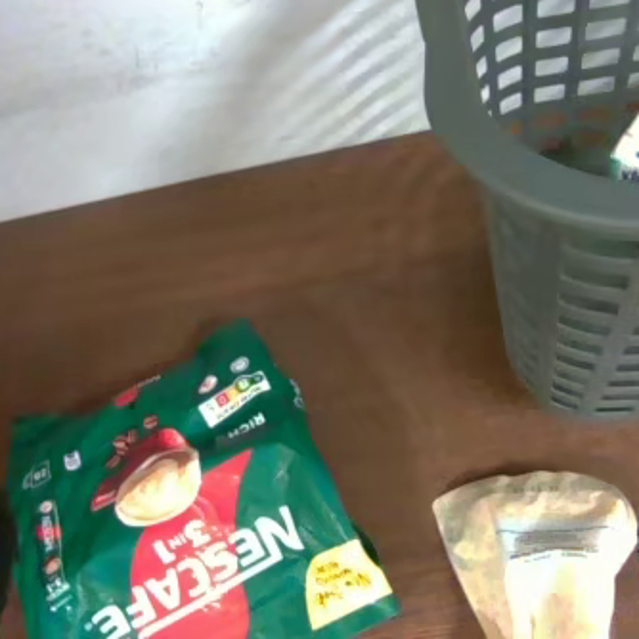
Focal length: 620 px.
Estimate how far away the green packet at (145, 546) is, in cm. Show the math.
Actual size ≈ 19.0 cm
Opposite edges: (23, 602), (325, 465)
Size in pixels = √((325 − 23)² + (602 − 465)²) = 332 px
Depth = focal length × actual size / size in pixels = 620 × 19.0 / 332 = 35.5 cm
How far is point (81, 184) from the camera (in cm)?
62.6
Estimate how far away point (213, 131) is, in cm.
58.9
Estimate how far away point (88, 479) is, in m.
0.397
